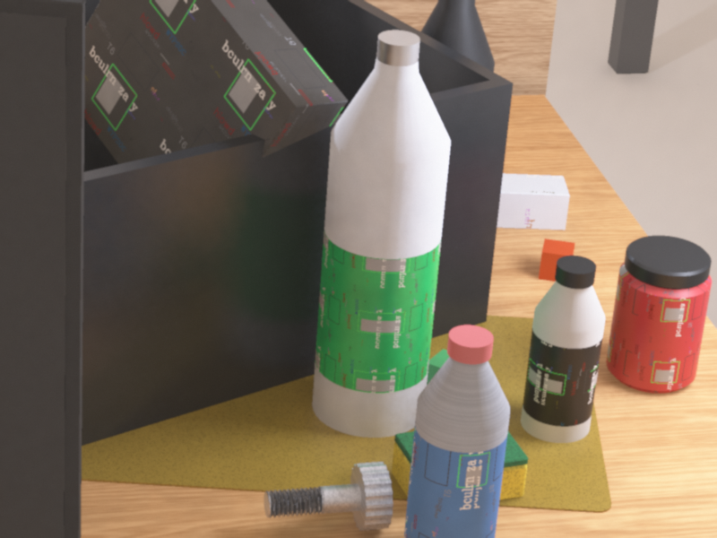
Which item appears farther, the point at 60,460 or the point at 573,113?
the point at 573,113

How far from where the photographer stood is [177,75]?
159.1 cm

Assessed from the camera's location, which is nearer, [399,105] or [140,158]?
[399,105]

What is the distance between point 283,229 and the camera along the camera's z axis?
1.587m

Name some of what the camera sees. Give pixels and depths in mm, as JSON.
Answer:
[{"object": "jar", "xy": [659, 314], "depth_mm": 1648}]

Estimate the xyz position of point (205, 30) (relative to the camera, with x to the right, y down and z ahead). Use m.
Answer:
(-0.115, -0.180, 1.564)

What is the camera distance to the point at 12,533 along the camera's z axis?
51.17 inches

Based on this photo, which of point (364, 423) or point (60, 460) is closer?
point (60, 460)

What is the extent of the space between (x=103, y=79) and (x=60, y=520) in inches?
18.40

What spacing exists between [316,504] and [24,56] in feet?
1.496

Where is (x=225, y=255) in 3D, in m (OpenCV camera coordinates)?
(-0.100, -0.010, 1.564)

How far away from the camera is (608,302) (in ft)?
5.972

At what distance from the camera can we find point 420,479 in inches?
55.87

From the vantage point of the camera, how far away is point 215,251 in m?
1.556

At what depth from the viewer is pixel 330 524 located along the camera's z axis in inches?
58.80

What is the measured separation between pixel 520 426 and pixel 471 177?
0.684 feet

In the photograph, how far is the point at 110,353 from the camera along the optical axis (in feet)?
5.044

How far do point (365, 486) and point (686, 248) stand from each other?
1.228 ft
